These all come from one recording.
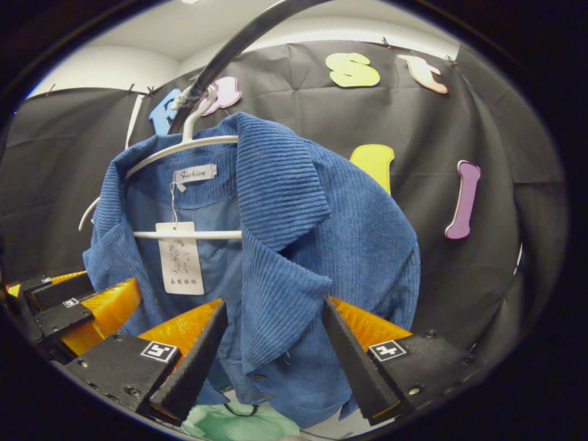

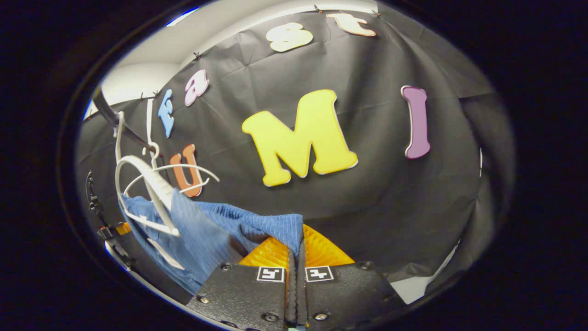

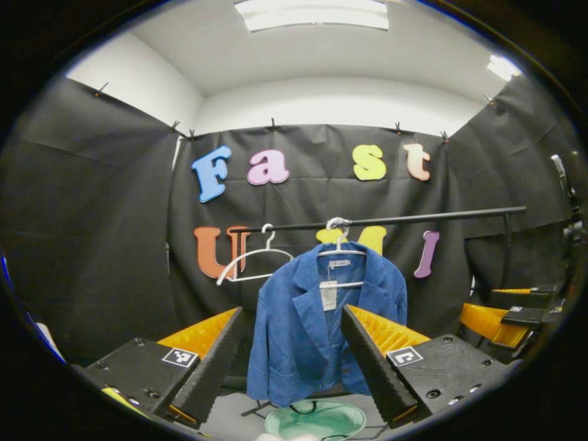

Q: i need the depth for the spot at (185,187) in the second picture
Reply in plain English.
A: The spot at (185,187) in the second picture has a depth from the camera of 66.6 centimetres.
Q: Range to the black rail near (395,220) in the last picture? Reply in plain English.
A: The distance between the lens and the black rail near (395,220) in the last picture is 36.3 centimetres.
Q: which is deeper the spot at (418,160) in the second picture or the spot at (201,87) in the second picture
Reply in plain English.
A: Comparing how far the spot at (418,160) in the second picture and the spot at (201,87) in the second picture are from the camera, the farther is the spot at (201,87) in the second picture.
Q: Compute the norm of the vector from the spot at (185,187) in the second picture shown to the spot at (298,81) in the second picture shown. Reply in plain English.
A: Taking depth into account, the spot at (185,187) in the second picture shown and the spot at (298,81) in the second picture shown are 82.6 centimetres apart.
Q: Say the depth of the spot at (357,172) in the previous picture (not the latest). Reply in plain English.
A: Measured from the camera, the spot at (357,172) in the previous picture (not the latest) is 44.0 centimetres away.
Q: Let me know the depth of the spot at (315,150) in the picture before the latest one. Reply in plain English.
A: Looking through the camera, the spot at (315,150) in the picture before the latest one is about 45.4 centimetres away.
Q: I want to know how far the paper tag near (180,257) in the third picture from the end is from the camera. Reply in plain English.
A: The camera is separated from the paper tag near (180,257) in the third picture from the end by 18.2 centimetres.
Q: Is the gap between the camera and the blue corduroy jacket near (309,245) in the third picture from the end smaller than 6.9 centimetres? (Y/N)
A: N
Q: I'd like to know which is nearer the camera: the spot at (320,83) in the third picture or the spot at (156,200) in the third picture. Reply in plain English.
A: In the depth comparison of the spot at (320,83) in the third picture and the spot at (156,200) in the third picture, the closer one is the spot at (156,200) in the third picture.
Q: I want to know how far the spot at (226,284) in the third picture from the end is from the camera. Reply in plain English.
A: The image puts the spot at (226,284) in the third picture from the end at a depth of 18.3 centimetres.
